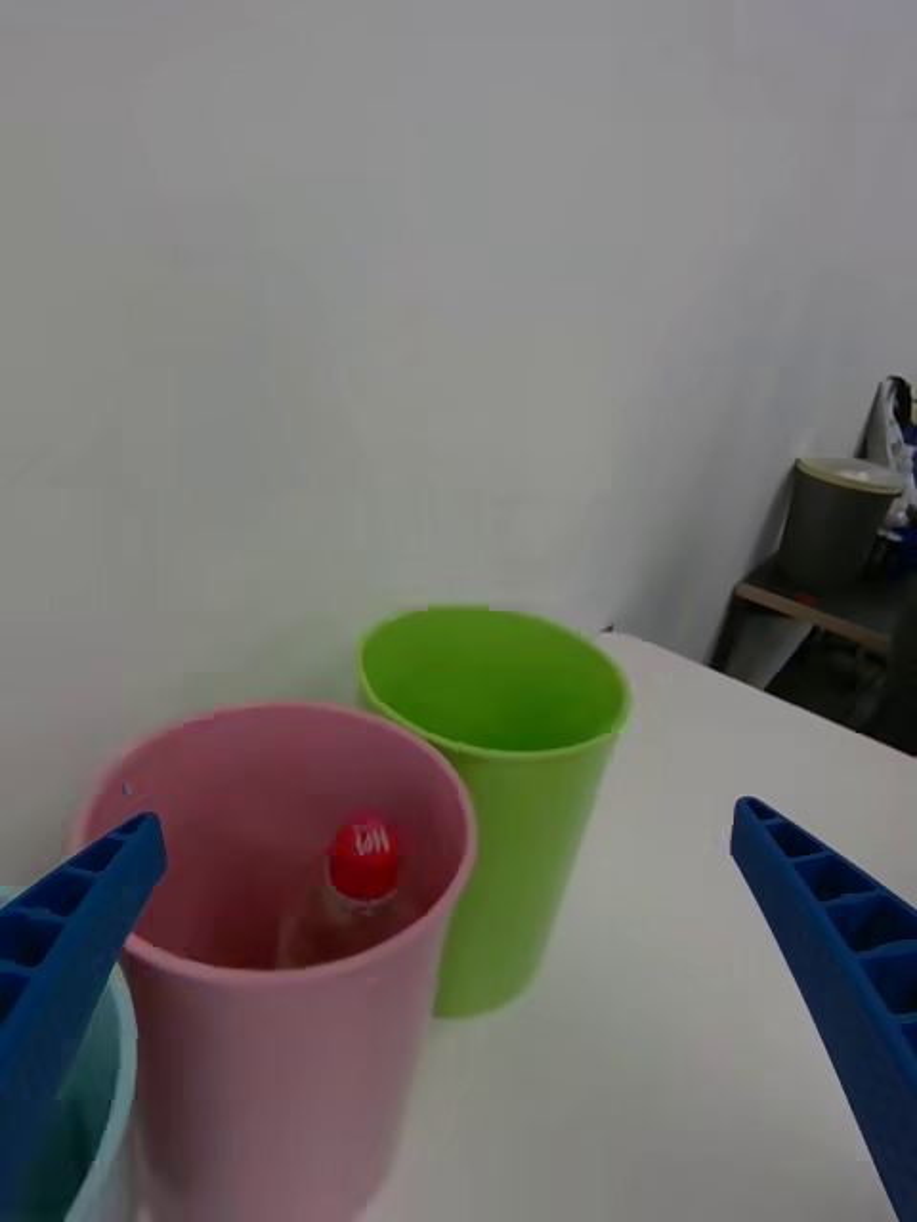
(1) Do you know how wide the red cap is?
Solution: I'd say 0.028 m.
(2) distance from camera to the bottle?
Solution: It's 0.321 m away.
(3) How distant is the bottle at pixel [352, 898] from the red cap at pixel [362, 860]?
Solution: That's roughly 0.019 m.
